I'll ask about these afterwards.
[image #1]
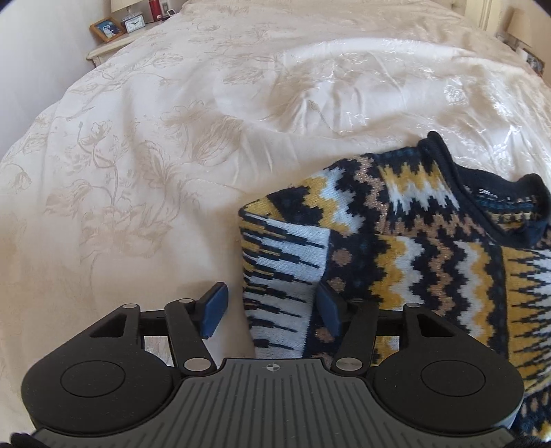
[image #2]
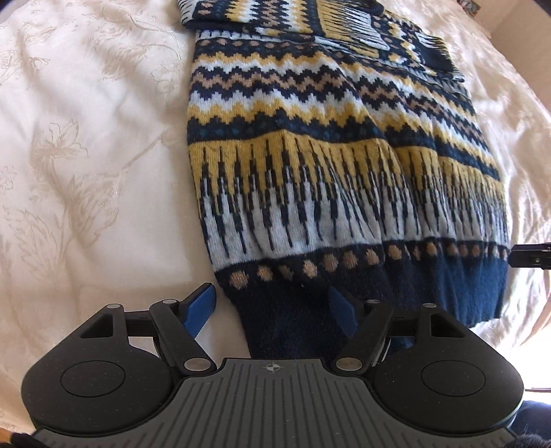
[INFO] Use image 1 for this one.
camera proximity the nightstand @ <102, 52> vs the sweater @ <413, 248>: the sweater
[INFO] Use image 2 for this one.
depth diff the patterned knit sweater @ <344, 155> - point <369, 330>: 4 inches
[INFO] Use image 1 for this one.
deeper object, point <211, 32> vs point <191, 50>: point <211, 32>
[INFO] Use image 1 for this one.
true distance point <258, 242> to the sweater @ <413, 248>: 4 inches
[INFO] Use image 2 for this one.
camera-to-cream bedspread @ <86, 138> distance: 6 inches
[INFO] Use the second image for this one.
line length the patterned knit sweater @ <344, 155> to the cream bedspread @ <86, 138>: 8 inches
